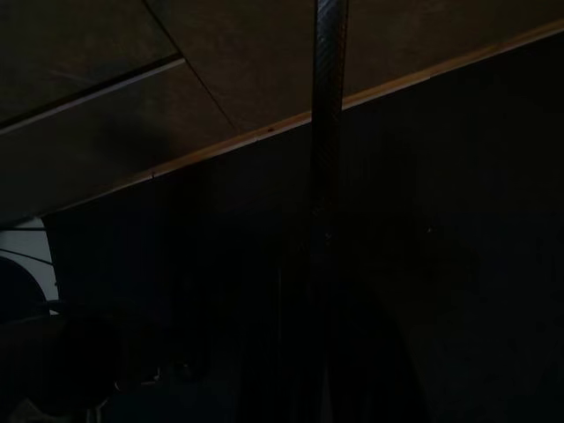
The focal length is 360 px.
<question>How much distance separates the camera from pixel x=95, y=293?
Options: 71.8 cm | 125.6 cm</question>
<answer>71.8 cm</answer>
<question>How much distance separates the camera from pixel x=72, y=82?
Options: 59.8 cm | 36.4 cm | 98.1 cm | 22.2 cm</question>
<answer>36.4 cm</answer>
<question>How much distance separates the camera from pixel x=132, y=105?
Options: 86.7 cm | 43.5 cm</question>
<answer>43.5 cm</answer>
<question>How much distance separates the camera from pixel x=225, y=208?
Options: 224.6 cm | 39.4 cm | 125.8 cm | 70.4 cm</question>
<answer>70.4 cm</answer>
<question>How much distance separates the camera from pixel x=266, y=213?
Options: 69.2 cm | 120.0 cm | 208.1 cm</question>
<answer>69.2 cm</answer>
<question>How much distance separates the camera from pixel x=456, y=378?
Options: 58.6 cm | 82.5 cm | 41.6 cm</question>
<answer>58.6 cm</answer>
